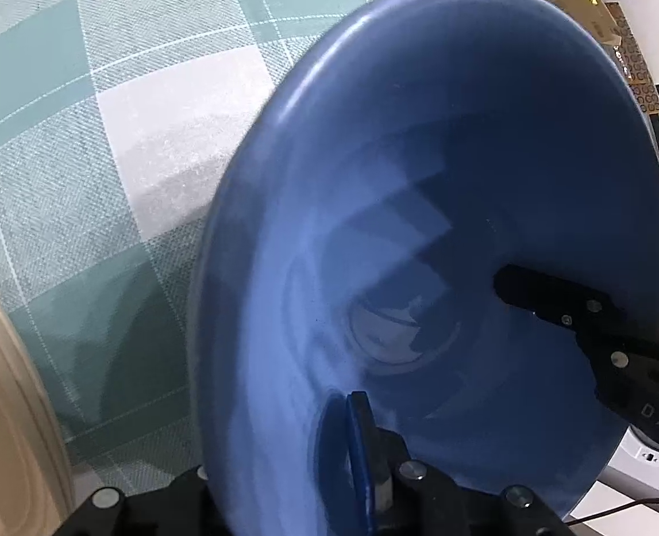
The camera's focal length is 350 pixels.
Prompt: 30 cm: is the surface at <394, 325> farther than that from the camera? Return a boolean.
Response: False

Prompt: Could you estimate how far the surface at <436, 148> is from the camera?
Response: 10.6 cm.

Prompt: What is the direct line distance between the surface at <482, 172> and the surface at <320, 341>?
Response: 8.2 cm.

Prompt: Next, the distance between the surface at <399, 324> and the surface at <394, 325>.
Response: 0.2 cm.

